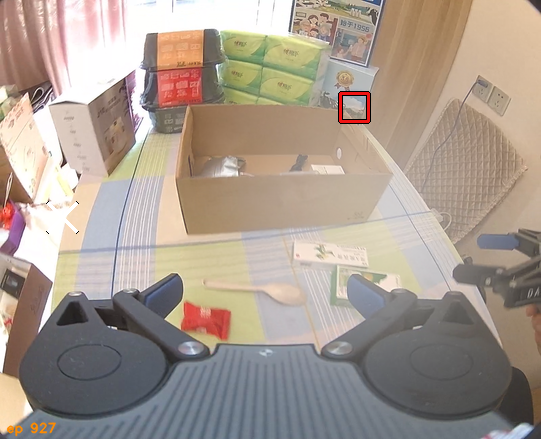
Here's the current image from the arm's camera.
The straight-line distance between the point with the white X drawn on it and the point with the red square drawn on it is 40 in.
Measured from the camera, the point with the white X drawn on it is 27 in away.
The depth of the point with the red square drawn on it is 24 in.
